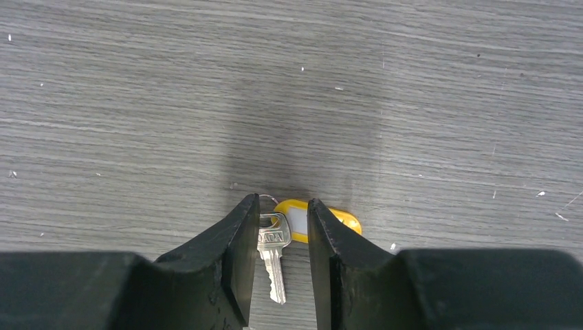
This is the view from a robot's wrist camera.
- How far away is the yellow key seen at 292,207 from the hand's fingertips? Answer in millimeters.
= 11
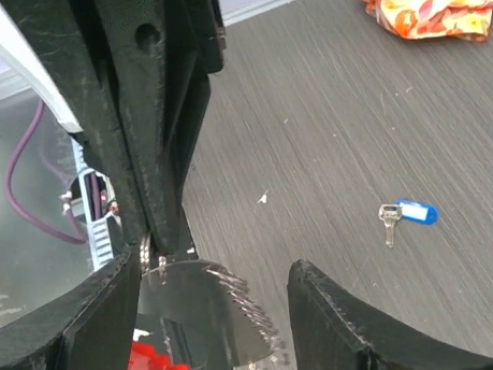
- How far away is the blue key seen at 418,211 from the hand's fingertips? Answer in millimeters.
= 439
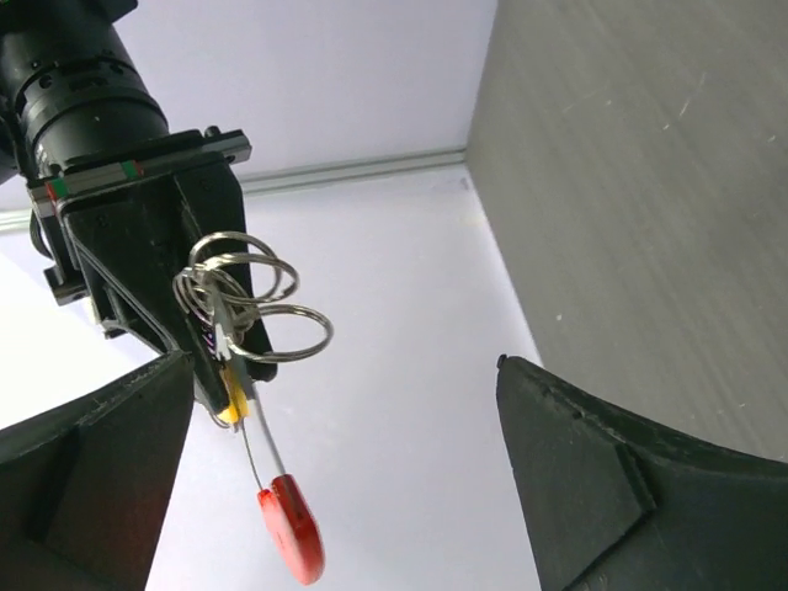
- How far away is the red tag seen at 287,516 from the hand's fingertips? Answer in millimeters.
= 47
